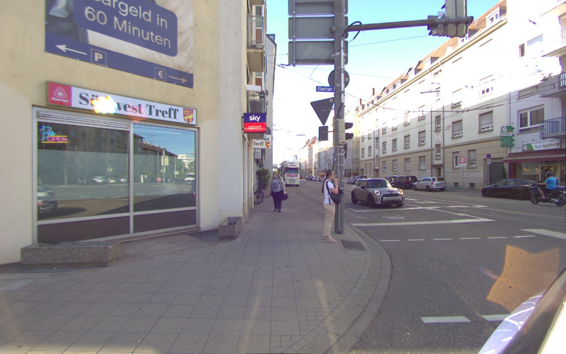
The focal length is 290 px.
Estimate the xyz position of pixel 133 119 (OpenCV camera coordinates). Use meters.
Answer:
(-3.22, -1.16, 6.47)

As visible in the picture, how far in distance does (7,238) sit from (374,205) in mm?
13726

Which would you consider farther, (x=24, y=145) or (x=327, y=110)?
(x=327, y=110)

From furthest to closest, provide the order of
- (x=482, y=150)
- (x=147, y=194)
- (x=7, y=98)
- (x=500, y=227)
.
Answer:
1. (x=482, y=150)
2. (x=500, y=227)
3. (x=147, y=194)
4. (x=7, y=98)

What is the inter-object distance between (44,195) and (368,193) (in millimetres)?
13537

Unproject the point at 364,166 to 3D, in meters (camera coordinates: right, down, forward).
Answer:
(18.02, -1.43, 61.78)

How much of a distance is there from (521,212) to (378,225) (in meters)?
6.27

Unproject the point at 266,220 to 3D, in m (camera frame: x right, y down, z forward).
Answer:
(-0.41, 1.40, 9.06)

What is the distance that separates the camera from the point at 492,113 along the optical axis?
27167 millimetres

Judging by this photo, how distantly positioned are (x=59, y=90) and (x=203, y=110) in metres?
3.13

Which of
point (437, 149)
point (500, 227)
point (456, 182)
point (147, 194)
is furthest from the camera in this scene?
point (437, 149)

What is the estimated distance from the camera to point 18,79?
5022 mm

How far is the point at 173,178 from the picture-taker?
7197 mm

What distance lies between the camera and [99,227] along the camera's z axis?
5948 mm

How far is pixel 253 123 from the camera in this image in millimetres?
8285

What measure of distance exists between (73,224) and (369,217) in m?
9.28

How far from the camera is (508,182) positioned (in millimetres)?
20547

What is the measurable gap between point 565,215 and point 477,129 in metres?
21.6

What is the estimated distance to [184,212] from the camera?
7353 millimetres

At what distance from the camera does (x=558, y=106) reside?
20.8 meters

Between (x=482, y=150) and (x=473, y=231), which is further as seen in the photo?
(x=482, y=150)

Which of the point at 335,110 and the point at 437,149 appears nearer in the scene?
the point at 335,110

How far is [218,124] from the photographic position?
318 inches
